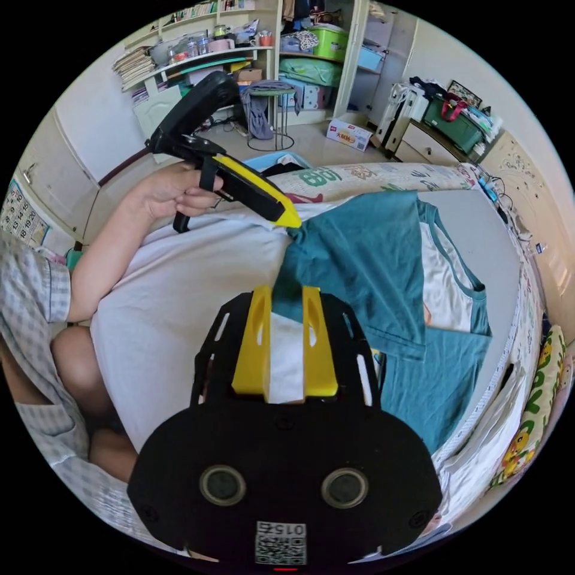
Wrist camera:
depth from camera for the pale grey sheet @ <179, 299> 245 mm.
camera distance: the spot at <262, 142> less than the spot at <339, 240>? No.
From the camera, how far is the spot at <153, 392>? 193 mm.
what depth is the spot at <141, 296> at 244 mm.
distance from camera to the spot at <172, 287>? 254 mm.
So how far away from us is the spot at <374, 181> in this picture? 435 mm.
